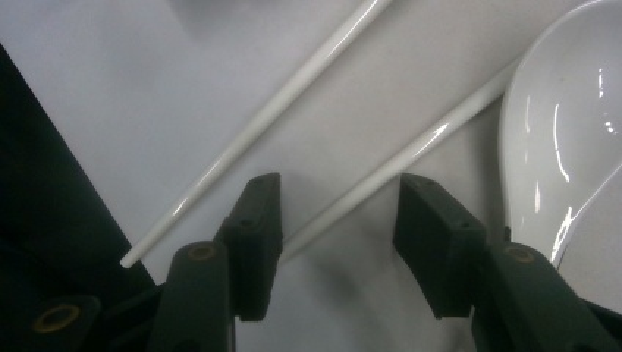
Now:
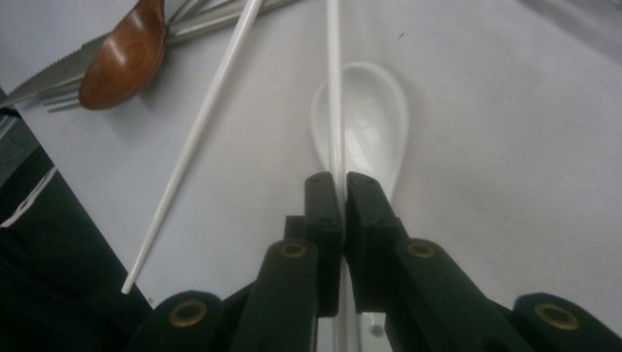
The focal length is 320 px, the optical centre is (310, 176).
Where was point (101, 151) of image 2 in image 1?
[96, 32]
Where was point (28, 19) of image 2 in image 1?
out of view
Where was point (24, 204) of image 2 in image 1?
out of view
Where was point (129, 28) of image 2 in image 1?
out of view
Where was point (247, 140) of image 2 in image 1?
[368, 78]
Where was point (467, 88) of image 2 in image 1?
out of view
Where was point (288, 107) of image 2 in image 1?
[445, 42]
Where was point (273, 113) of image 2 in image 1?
[419, 46]
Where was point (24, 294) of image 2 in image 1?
out of view
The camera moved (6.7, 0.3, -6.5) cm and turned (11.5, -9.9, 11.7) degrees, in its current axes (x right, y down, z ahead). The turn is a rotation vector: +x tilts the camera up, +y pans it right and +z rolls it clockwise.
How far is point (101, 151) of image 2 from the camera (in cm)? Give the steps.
Match in image 1: (96, 32)
Lens distortion: small
Without the rotation = (96, 32) rotated by (-11.5, 9.9, -11.7) degrees = (162, 147)
Disparity in x = 162 − 101 = 61 px
Pixels from centre = 162 − 310 = -148 px
Depth = (focal length × move right − pixels from centre × move ahead) / disparity = (320 × 6.7 − (-148) × (-6.5)) / 61 = (2144 − 962) / 61 = 1182 / 61 = 19.4 cm
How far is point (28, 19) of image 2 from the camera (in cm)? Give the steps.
Match in image 1: out of view, so can't triangulate
Depth by eye ≈ 22.1 cm
